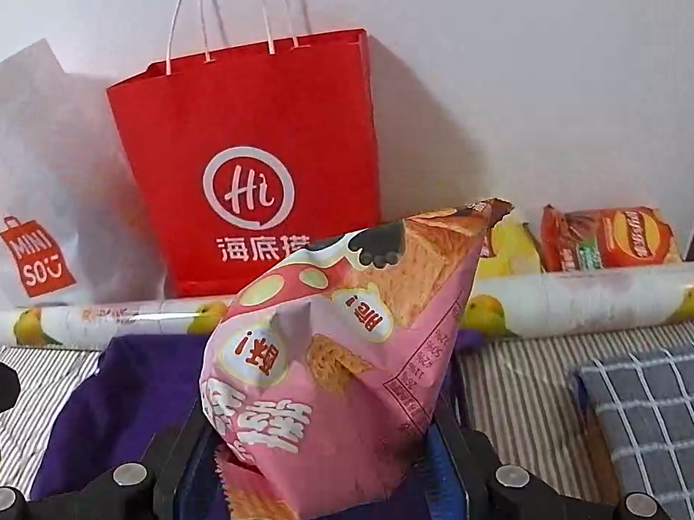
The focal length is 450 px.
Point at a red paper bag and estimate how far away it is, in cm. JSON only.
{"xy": [249, 147], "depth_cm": 37.0}
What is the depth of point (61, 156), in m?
0.380
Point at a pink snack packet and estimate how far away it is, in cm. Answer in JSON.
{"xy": [326, 358], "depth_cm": 8.8}
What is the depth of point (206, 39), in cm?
41.1
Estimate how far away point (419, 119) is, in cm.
45.4
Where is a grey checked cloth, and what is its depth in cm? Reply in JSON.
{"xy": [684, 428], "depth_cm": 25.5}
